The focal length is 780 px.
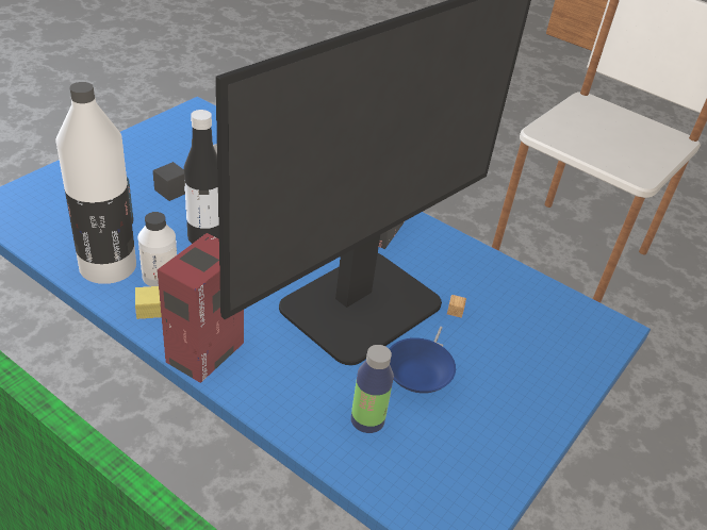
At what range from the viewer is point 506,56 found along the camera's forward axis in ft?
3.672

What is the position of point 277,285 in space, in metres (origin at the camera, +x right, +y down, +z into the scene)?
(-0.099, 0.027, 1.012)

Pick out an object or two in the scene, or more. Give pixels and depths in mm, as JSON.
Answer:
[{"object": "bowl", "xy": [422, 365], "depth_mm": 1126}, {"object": "bottle", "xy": [96, 189], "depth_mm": 1084}]

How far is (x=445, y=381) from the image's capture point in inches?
42.89

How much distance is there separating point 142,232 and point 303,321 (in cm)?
27.6

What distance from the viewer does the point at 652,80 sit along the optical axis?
245.1 centimetres

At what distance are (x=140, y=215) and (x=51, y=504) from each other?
78.8 centimetres

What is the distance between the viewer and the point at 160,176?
135.3 centimetres

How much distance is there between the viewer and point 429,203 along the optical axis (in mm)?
1188

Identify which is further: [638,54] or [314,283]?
[638,54]

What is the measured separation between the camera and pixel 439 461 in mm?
1006

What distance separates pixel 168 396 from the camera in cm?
205.7

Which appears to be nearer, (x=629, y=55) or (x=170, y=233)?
(x=170, y=233)

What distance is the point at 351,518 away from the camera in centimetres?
183.3

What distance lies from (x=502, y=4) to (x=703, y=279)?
194.6 centimetres

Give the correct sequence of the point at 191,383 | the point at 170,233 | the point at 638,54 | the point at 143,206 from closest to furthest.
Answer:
the point at 191,383
the point at 170,233
the point at 143,206
the point at 638,54

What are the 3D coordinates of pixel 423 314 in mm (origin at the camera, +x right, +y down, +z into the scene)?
(108, 77, 1200)

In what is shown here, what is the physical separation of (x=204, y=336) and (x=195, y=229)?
0.964 feet
